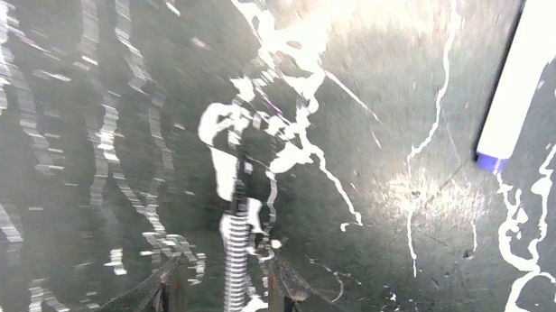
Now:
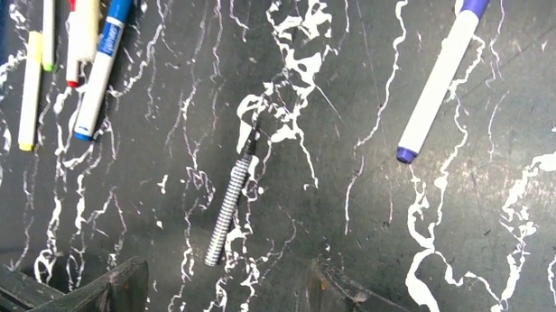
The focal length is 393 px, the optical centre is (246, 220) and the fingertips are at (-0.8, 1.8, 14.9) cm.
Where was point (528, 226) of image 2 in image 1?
out of view
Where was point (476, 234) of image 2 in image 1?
out of view
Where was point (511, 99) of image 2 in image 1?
out of view
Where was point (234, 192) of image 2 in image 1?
[237, 255]
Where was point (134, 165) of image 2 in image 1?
[57, 244]
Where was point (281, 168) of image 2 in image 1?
[299, 208]
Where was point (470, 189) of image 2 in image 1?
out of view
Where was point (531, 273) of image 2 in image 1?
out of view
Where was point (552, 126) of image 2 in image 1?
out of view
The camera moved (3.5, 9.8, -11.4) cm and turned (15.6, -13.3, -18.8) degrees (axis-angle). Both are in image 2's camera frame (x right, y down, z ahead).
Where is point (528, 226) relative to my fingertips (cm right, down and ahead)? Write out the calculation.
In image 1: out of view, so can't triangulate
Depth by eye ≈ 22.3 cm
Right of the camera ≈ 16.3 cm
Down from the camera ≈ 0.4 cm
Offset = (right, down, depth) - fingertips = (16.3, 0.4, 22.3) - (-0.8, 1.8, 14.9) = (17.1, -1.4, 7.4) cm
Between the fingers? no
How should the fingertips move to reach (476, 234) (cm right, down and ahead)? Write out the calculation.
In image 1: out of view, so can't triangulate
Depth by eye ≈ 23.4 cm
Right of the camera = (x - centre x) · depth / focal length = (476 - 246) · 23.4 / 393 = 13.7 cm
Down from the camera = (y - centre y) · depth / focal length = (234 - 220) · 23.4 / 393 = 0.8 cm
Offset = (right, down, depth) - fingertips = (13.7, 0.8, 23.4) - (-0.8, 1.8, 14.9) = (14.5, -1.0, 8.5) cm
Between the fingers? no
